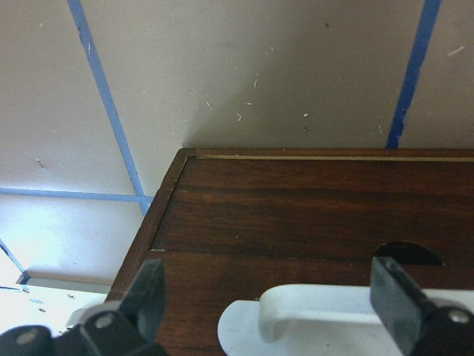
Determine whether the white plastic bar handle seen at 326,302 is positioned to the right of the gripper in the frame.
yes
